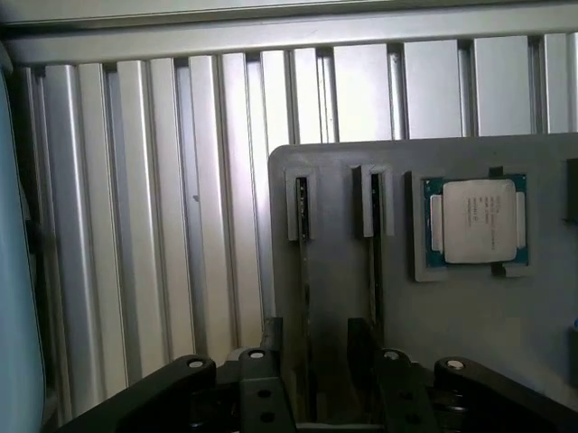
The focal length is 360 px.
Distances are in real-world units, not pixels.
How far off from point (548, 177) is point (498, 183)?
0.038 m

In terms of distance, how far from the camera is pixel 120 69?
199mm

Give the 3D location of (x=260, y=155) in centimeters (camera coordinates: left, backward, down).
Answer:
(1.6, -20.2, -3.7)

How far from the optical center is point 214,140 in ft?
0.664

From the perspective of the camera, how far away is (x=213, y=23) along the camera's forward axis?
20.4 cm

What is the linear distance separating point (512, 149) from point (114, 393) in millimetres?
263

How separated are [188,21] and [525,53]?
0.194 metres

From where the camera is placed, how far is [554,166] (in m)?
0.192

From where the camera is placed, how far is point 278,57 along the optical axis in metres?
0.200

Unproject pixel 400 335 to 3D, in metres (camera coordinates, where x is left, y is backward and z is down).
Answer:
(-0.061, -0.194, 0.063)

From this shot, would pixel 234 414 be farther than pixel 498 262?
No

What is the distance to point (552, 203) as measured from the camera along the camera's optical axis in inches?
7.56

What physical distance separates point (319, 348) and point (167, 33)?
0.195m

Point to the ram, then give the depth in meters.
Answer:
(302, 209), 0.173 meters

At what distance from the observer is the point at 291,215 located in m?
0.172

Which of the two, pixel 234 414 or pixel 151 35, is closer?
pixel 234 414

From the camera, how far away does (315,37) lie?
0.199m
